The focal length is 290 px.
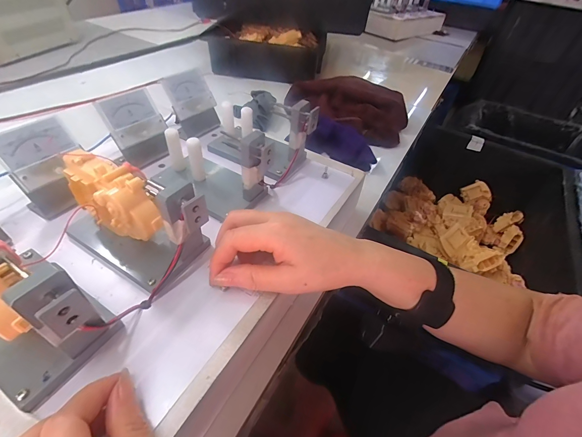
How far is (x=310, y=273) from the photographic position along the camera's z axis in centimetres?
24.3

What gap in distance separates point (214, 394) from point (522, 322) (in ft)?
0.983

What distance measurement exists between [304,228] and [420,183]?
816mm

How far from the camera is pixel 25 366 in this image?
19.1 cm

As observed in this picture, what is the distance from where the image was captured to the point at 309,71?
32.08 inches

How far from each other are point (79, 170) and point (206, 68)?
68.5cm

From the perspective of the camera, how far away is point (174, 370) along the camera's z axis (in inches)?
8.32

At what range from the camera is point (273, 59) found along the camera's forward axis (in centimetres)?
77.0

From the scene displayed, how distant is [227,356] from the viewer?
0.219m

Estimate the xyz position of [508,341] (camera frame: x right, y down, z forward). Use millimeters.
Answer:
(214, 121, 289)

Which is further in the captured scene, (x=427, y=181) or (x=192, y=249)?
(x=427, y=181)

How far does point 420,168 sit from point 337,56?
0.678m

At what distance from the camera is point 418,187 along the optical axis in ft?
3.081

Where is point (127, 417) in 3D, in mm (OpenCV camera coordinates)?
(-95, 116, 171)

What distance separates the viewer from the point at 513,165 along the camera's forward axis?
0.809 m

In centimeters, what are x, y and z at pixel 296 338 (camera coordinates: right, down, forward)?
(0.6, 12.7, 31.0)

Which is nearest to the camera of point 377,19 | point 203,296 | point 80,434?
point 80,434

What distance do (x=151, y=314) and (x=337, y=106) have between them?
0.569m

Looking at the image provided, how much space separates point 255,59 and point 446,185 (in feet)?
2.235

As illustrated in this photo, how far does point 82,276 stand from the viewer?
0.254 meters

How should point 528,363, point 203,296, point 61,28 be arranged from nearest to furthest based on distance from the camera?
point 203,296
point 528,363
point 61,28

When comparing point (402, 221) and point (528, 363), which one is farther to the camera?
point (402, 221)

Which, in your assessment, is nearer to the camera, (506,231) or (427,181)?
(506,231)
